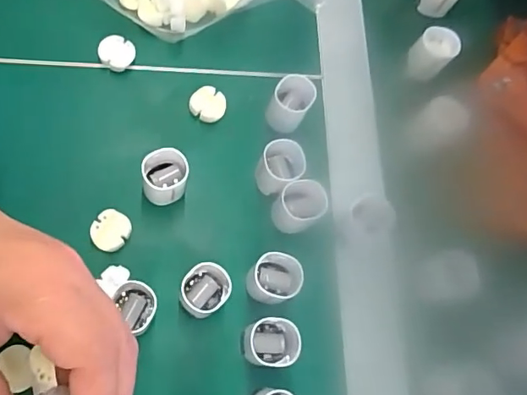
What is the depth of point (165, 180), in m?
0.33
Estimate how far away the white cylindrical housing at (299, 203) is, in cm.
34.7
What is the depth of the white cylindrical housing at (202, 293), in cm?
32.8
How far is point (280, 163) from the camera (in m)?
0.34
